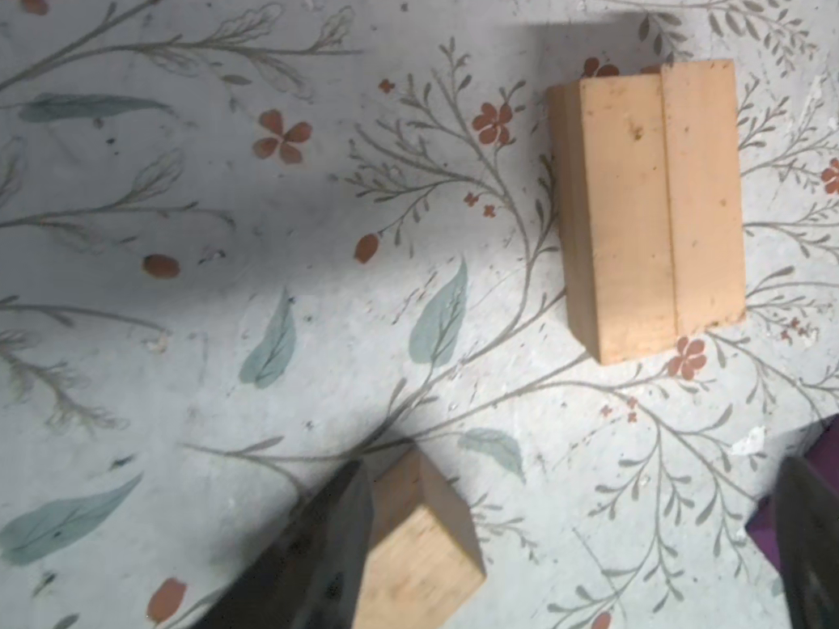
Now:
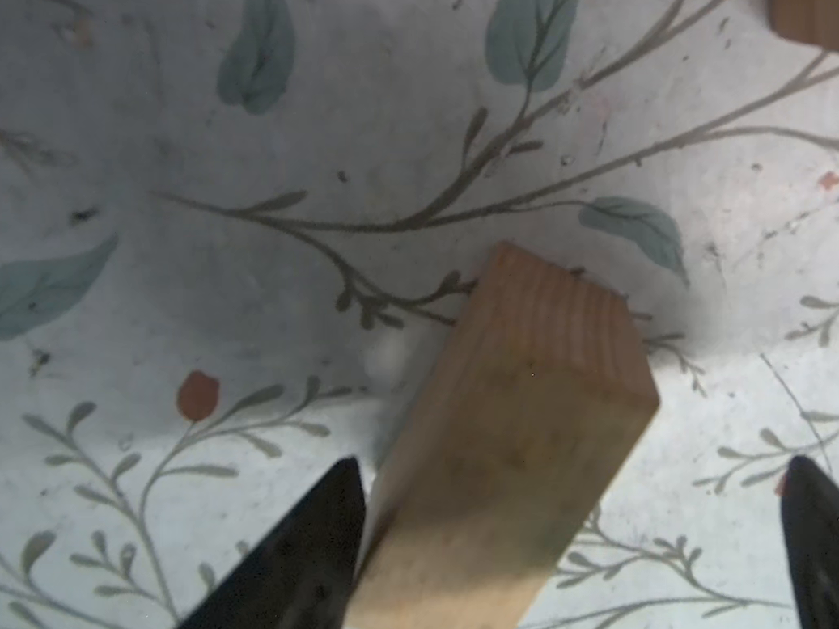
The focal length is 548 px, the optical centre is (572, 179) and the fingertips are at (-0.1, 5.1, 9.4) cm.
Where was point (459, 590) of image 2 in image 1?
out of view
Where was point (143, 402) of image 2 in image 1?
[119, 610]
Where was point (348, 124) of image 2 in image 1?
[318, 392]
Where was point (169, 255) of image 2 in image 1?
[176, 486]
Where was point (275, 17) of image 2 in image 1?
[286, 331]
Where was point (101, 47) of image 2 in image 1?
[170, 352]
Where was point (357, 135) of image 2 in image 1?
[323, 398]
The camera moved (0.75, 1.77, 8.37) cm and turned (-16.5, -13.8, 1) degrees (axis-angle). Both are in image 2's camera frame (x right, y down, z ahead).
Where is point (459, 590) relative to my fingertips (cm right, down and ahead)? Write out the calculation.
In image 1: out of view, so can't triangulate
Depth ≈ 9.2 cm
Right of the camera ≈ -1.9 cm
Down from the camera ≈ 6.5 cm
From the fingertips = (right, down, depth) - fingertips = (-1.9, 6.5, 9.2) - (-0.1, 5.1, 9.4) = (-1.8, 1.4, -0.2) cm
Would the fingertips close on that exact spot? maybe
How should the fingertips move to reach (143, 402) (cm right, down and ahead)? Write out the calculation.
In image 1: (119, 610)
Lens distortion: small
With the camera's turn undone = (119, 610) rotated by (16.5, 13.8, -1) degrees = (356, 365)
Parallax in x = 356 - 143 = 213 px
Pixels from centre = 356 - 572 = -216 px
Depth = (focal length × move right - pixels from centre × move ahead) / parallax = (548 × 0.75 - (-216) × 8.37) / 213 = (411 - (-1807.92)) / 213 = 2218.92 / 213 = 10.4 cm
Right of the camera ≈ -8.2 cm
Down from the camera ≈ 4.0 cm
From the fingertips = (right, down, depth) - fingertips = (-8.2, 4.0, 10.4) - (-0.1, 5.1, 9.4) = (-8.1, -1.1, 1.0) cm
Would the fingertips close on that exact spot? no
